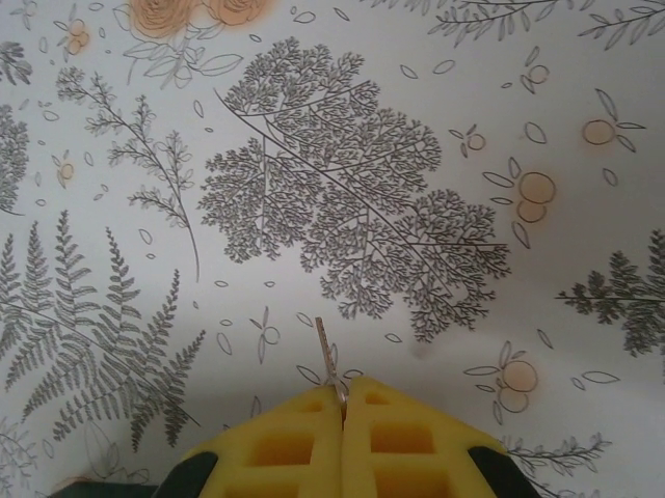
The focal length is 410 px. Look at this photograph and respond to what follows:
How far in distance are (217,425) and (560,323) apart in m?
0.13

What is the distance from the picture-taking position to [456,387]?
0.13 meters

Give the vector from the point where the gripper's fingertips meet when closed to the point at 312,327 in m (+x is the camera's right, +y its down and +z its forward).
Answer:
(-0.009, -0.007, 0.055)

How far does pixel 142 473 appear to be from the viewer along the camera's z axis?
16.6 centimetres

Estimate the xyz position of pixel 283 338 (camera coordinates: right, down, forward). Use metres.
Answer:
(-0.019, 0.034, 0.152)

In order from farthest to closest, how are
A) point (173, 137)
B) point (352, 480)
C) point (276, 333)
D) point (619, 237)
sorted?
point (173, 137)
point (276, 333)
point (619, 237)
point (352, 480)

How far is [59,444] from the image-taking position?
0.18m

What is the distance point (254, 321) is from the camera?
156 millimetres

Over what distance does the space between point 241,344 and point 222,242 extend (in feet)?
0.14

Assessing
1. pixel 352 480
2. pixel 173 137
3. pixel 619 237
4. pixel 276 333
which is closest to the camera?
pixel 352 480

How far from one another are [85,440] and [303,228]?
0.14 m

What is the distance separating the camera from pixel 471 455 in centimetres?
6.1

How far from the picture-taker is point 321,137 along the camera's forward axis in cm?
15.4

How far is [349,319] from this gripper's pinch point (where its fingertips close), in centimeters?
5.2

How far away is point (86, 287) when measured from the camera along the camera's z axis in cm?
18.3

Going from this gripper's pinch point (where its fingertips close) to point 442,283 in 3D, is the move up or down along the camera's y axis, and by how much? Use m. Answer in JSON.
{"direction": "up", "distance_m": 0.024}

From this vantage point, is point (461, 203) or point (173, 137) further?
point (173, 137)

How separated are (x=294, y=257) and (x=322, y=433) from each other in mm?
90

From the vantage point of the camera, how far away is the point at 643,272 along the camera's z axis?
0.12 metres

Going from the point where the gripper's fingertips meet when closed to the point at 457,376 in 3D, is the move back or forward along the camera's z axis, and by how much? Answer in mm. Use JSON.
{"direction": "forward", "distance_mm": 38}

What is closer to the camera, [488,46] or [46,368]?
[488,46]

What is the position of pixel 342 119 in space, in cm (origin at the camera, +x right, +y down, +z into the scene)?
(0.3, -4.8, 15.2)

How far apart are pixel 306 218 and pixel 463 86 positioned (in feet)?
0.24

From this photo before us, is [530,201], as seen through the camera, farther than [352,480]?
Yes

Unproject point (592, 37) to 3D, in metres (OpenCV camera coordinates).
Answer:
(0.082, -0.067, 0.127)

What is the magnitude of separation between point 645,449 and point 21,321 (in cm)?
25.4

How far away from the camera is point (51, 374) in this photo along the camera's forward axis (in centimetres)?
18.6
